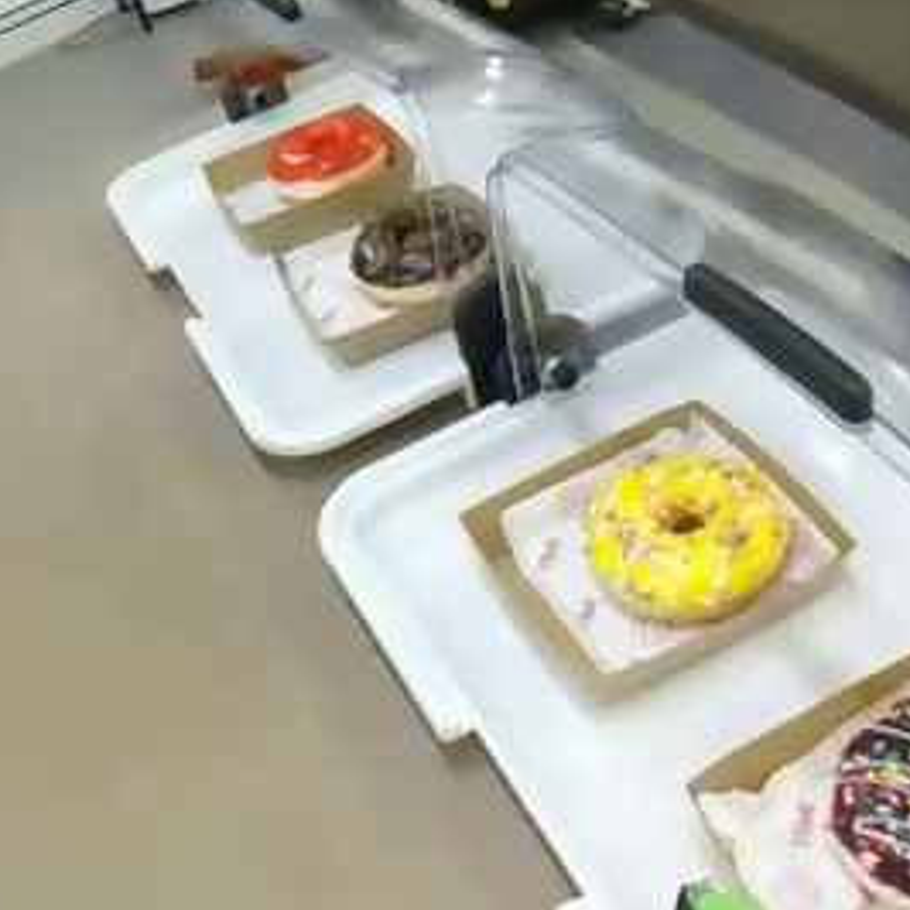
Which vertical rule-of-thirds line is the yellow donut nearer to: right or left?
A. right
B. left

A

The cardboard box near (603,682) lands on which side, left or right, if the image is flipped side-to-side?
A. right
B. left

B

